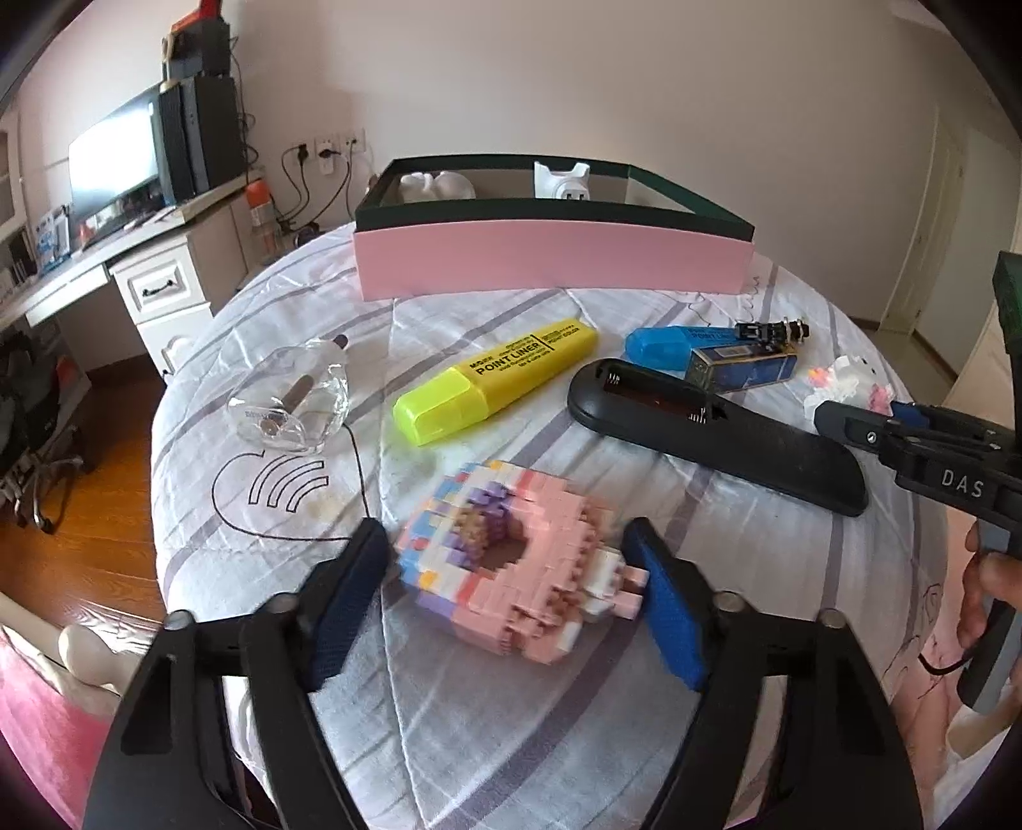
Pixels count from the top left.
Which side of the frame should the arm head for if it wants to touch the black remote: left or right? right
Which side of the photo is the black remote on, left or right? right
